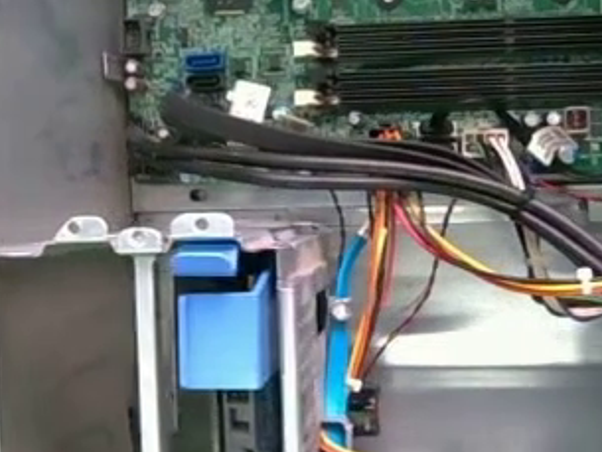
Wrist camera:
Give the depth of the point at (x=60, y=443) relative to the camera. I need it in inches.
11.7
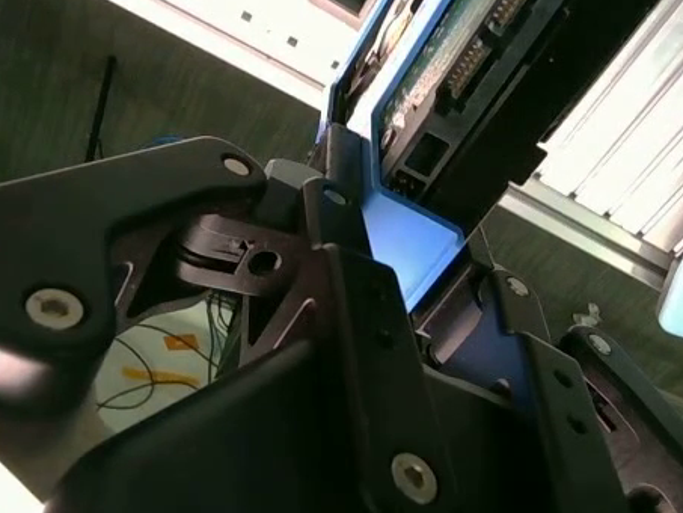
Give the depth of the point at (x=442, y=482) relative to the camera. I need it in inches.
2.8
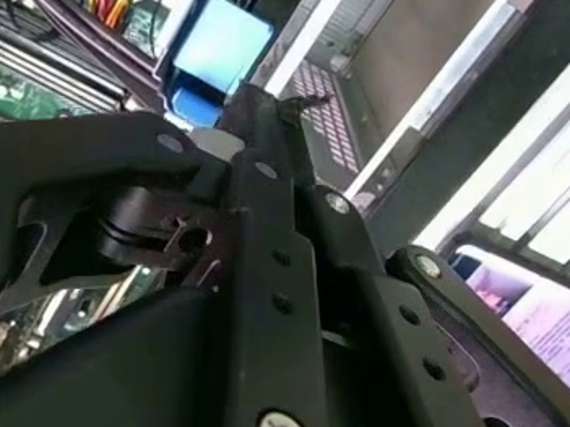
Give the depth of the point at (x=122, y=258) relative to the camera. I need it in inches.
4.2
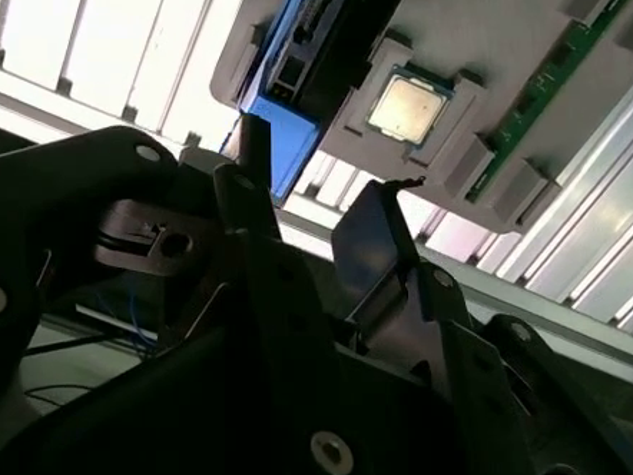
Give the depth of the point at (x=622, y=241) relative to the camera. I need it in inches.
14.9
